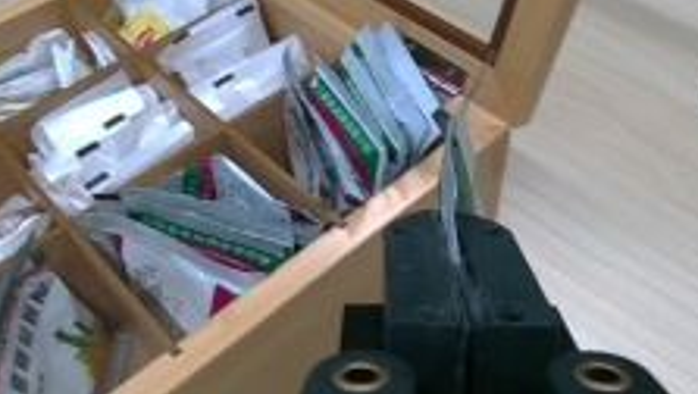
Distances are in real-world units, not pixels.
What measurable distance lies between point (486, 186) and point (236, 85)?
12.1cm

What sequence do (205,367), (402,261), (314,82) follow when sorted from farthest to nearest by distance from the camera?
(314,82) > (205,367) > (402,261)

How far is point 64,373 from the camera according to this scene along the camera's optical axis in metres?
0.24

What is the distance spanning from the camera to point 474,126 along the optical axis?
268 mm

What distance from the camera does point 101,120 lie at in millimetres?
301

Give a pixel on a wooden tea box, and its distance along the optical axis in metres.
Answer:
(189, 376), 0.205 metres

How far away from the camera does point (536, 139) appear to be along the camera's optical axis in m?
0.37

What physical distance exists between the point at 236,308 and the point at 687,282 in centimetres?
20.6

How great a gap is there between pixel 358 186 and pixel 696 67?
266mm

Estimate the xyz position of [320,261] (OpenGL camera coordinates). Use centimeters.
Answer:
(-0.9, -2.2, -23.0)

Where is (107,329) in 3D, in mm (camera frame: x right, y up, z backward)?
(-99, -55, -284)

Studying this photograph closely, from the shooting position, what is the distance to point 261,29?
340 millimetres

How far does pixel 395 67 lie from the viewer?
269mm

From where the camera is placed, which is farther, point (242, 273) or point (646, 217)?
point (646, 217)

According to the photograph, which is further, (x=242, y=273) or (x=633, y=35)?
(x=633, y=35)

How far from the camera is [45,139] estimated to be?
0.967 ft

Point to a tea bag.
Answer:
(458, 182)

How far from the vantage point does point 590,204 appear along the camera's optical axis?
0.33 m

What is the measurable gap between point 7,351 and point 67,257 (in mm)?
44
